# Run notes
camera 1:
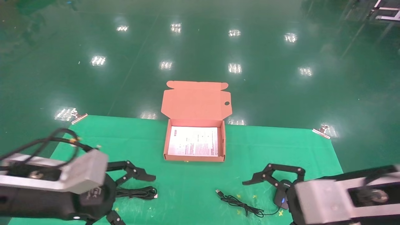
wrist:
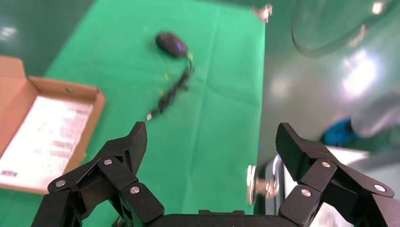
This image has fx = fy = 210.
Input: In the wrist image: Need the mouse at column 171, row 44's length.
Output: Roughly 10.3 cm
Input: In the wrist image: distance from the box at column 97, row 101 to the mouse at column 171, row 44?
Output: Roughly 25.7 cm
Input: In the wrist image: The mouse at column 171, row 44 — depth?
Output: Roughly 58.1 cm
